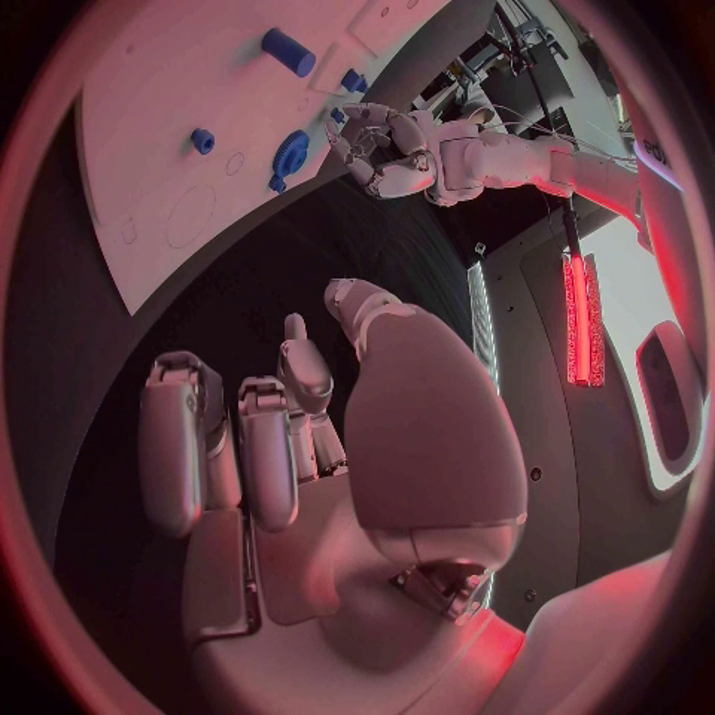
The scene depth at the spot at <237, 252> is thirty centimetres.
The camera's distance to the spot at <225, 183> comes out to sixteen centimetres.
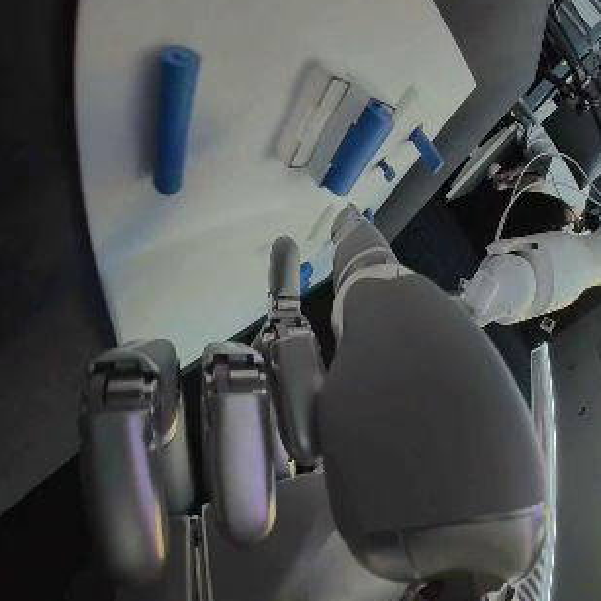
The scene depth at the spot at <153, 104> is nine centimetres.
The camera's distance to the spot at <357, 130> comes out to fifteen centimetres.
